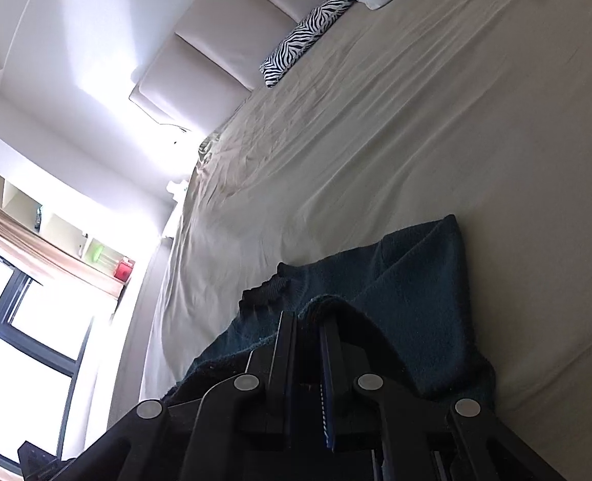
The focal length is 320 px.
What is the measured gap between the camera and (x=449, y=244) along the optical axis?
0.928ft

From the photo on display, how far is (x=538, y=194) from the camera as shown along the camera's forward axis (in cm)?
22.8

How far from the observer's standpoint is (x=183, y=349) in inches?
27.68

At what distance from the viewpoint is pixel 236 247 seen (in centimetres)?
72.9

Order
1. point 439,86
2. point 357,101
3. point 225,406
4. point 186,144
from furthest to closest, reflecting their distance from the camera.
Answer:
point 186,144 → point 357,101 → point 439,86 → point 225,406

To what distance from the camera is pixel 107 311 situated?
229.8 cm

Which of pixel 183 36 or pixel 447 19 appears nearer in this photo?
pixel 447 19

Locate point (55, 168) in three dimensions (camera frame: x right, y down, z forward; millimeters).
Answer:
(-1746, -505, 1750)

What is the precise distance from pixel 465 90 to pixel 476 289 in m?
0.304

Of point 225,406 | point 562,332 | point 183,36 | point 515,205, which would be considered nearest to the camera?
point 225,406

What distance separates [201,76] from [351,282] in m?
1.783

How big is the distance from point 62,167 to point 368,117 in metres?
2.250

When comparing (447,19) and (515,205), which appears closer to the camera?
(515,205)

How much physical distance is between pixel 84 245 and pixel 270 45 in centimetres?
212.7

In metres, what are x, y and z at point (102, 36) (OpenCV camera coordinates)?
(-1.319, -1.347, 1.480)

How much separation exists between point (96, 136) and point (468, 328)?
256.5 centimetres

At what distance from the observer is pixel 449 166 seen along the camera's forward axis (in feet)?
1.121

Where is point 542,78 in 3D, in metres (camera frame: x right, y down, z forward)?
(0.305, -0.203, 0.264)

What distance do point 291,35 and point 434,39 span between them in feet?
3.593

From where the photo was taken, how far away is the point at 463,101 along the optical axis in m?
0.369

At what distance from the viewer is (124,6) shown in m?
1.368

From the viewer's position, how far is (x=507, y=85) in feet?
1.015

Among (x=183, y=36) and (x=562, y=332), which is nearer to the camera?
(x=562, y=332)
